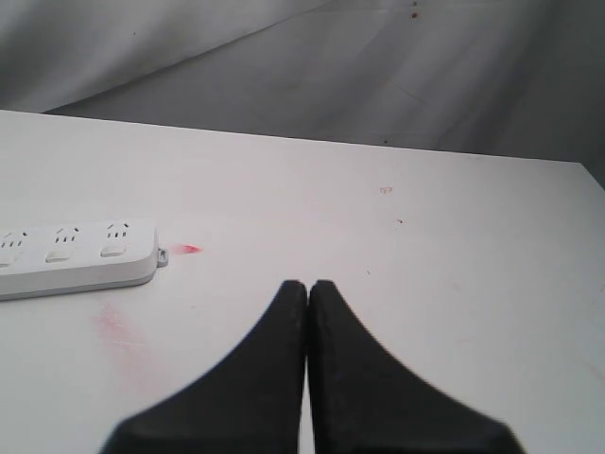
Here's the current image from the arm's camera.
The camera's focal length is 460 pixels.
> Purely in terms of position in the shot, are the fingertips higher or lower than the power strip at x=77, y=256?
lower
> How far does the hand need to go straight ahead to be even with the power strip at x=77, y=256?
25.0 cm
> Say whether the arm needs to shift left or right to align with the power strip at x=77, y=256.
left
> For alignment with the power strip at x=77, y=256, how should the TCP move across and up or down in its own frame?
left: 18.4 cm, then down: 10.0 cm
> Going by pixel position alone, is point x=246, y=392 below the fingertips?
yes
